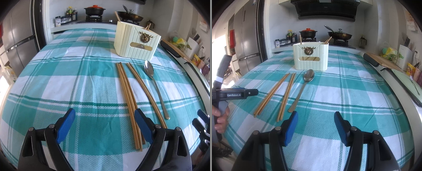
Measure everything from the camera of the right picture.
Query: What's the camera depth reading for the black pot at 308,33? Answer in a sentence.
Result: The black pot at 308,33 appears at a camera distance of 83.7cm.
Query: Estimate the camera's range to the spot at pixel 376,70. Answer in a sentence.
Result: The z-distance from the camera to the spot at pixel 376,70 is 40.0cm.
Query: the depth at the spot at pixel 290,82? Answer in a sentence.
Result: The distance from the camera to the spot at pixel 290,82 is 28.5cm.
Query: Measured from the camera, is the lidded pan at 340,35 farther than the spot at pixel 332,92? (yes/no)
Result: Yes.
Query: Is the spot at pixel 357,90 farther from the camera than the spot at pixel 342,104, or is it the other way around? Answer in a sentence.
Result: Of the spot at pixel 357,90 and the spot at pixel 342,104, the more remote from the camera is the spot at pixel 357,90.
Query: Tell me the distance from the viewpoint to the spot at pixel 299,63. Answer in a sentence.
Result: The distance between the camera and the spot at pixel 299,63 comes out to 35.8cm.
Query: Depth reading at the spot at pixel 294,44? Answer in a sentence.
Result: The distance between the lens and the spot at pixel 294,44 is 97.9cm.
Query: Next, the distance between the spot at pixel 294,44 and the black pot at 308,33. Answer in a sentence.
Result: The vector from the spot at pixel 294,44 to the black pot at 308,33 has a length of 27.1cm.
